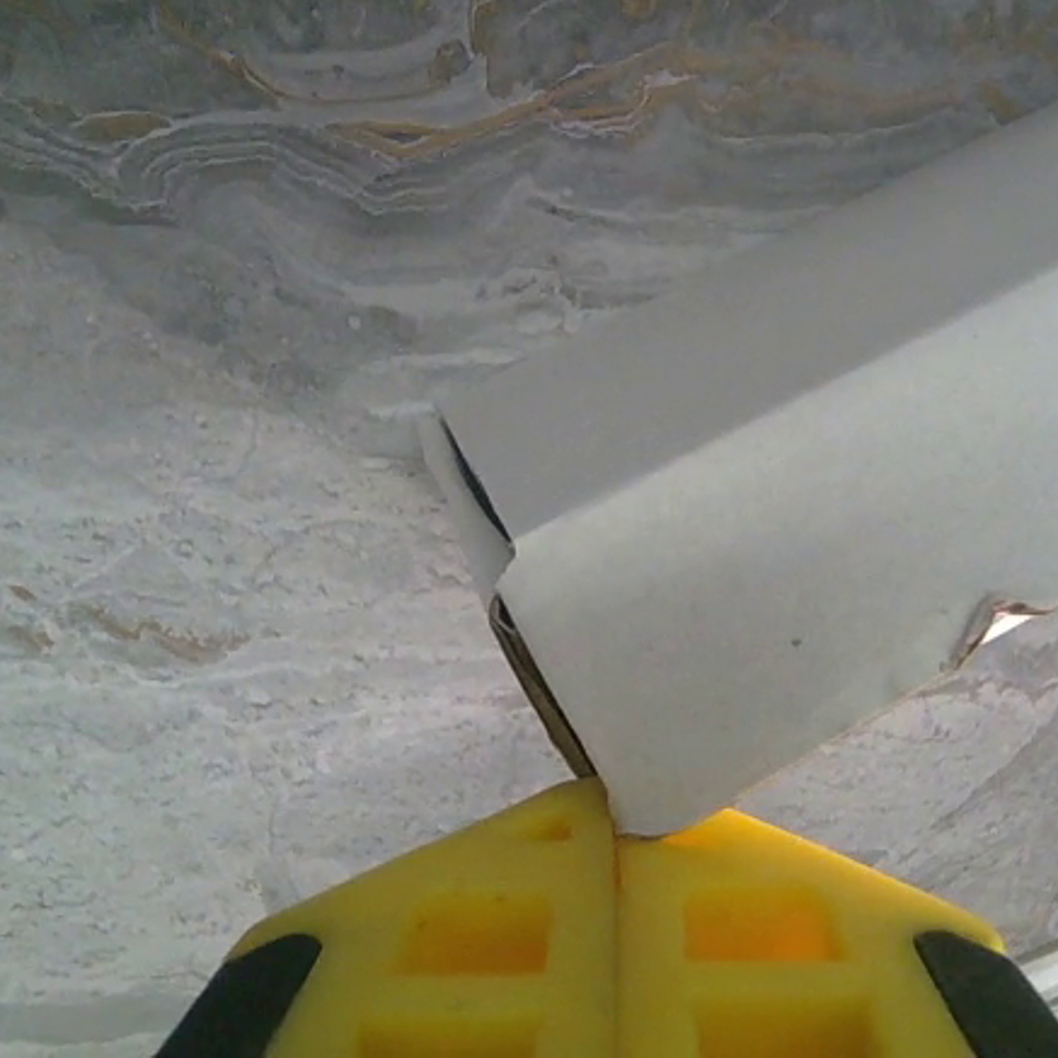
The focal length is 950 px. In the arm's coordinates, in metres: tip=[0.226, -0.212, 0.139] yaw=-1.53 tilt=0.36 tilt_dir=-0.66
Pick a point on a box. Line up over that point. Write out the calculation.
Box: pixel (749, 507)
Going straight down, the gripper lands at: (476, 541)
Gap right in the image ≈ 0.013 m
Gap up in the image ≈ 0.032 m
Image right, in the arm's axes = (cos(yaw), sin(yaw)) = (cos(-1.53), sin(-1.53)) = (0.041, -0.999)
Image up, in the arm's axes = (-sin(yaw), cos(yaw)) = (0.999, 0.041)
Move = gap right × image right + gap up × image up = 0.013 × (0.041, -0.999) + 0.032 × (0.999, 0.041) = (0.033, -0.012) m
New position = tip + move = (0.226, -0.212) + (0.033, -0.012) = (0.259, -0.224) m
Distance to move = √(0.033² + (-0.012)²) = 0.035 m
Lined up before the move (within 0.02 m)? 0.035 ≥ 0.02, so no
